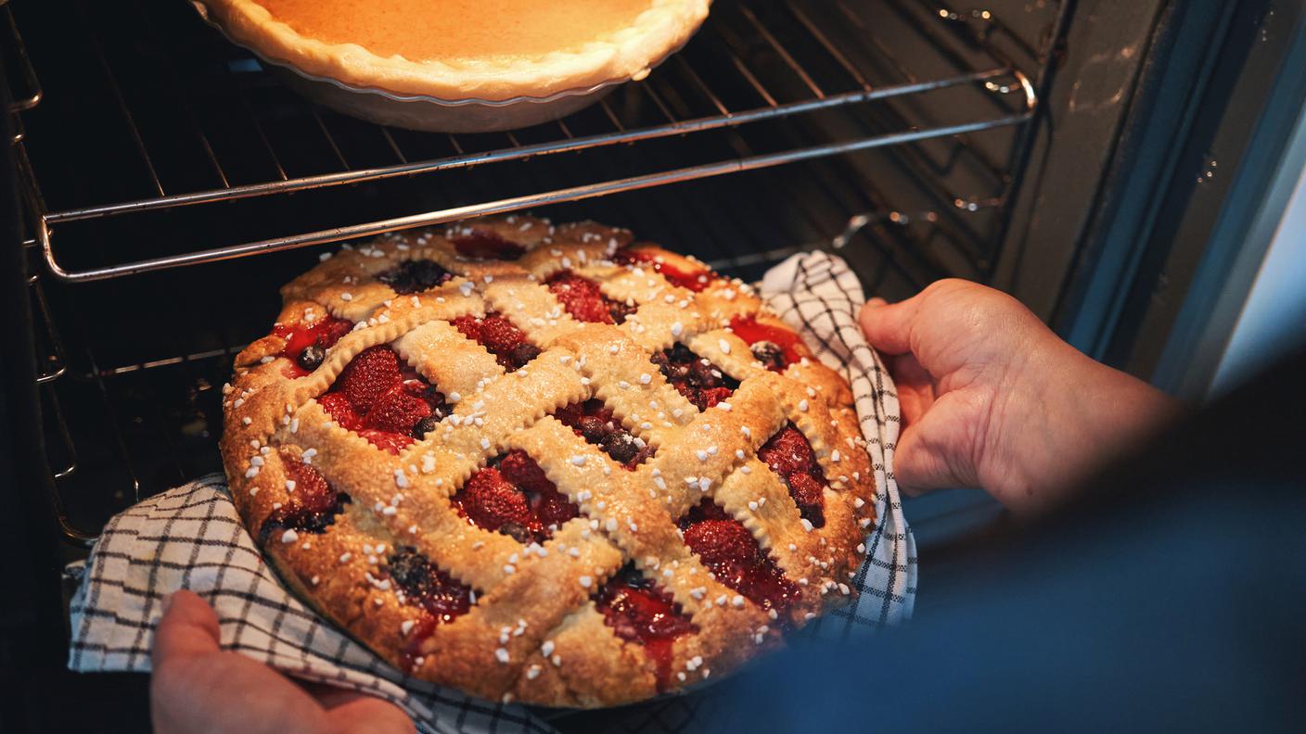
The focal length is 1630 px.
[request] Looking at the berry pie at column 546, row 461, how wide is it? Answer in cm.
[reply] 27.9 centimeters or so.
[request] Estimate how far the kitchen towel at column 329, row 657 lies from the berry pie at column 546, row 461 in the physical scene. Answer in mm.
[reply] About 119 millimeters.
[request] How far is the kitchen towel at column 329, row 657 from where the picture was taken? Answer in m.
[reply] About 0.647 meters from the camera.
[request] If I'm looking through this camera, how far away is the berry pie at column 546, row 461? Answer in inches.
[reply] 27.0 inches.
